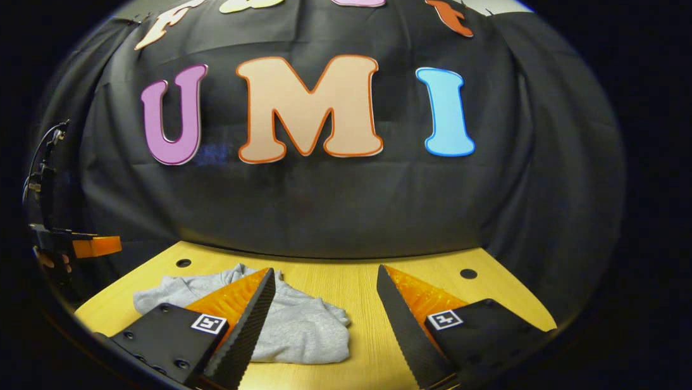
pixel x=271, y=55 z distance from camera (centimeters) ... 38.8
estimated depth of the yellow wooden table located at x=363, y=290 (centimeters) ... 44.5
Euclidean pixel x=373, y=321–the yellow wooden table located at x=363, y=290 (centimeters) ... 10.9
